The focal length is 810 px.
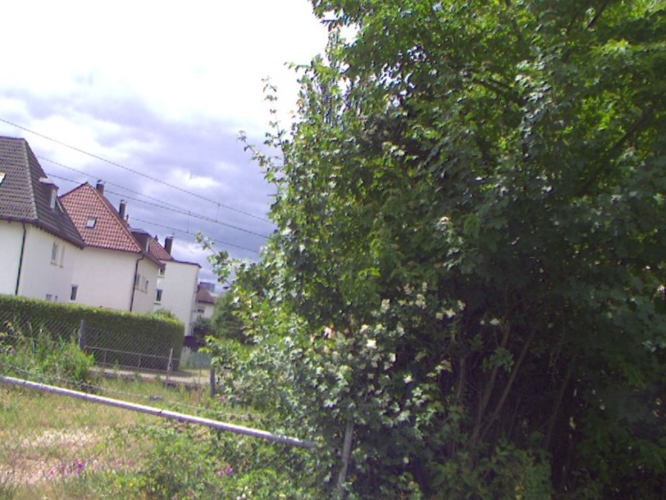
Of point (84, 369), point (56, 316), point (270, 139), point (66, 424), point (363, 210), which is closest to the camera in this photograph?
point (270, 139)

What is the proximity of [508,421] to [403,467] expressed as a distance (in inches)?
45.3

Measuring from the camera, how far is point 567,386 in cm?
658

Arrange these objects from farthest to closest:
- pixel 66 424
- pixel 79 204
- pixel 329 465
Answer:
pixel 79 204, pixel 66 424, pixel 329 465

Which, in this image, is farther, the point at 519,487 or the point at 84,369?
the point at 84,369

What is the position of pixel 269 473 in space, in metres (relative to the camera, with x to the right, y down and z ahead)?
(-0.45, 1.56, 5.80)

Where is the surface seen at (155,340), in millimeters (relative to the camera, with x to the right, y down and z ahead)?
(-7612, 3714, 34079)

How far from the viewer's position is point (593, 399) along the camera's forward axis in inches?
238

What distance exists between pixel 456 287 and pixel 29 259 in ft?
122

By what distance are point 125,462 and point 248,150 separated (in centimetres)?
476

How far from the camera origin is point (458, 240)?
4.17 m

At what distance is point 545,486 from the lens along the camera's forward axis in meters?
4.51

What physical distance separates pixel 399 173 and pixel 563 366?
1.77 metres

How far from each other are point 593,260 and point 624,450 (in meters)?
1.71

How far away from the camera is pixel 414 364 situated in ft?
15.7

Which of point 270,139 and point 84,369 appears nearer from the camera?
point 270,139

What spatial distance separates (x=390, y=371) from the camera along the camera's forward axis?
4.68m

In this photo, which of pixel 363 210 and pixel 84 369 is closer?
pixel 363 210

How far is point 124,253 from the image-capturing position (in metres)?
53.9

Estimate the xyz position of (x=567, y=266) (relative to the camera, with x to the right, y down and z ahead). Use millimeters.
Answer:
(1238, 100, 4707)

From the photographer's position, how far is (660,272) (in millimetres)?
5042

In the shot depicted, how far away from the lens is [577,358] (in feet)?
17.1

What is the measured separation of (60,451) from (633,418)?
18.1 ft
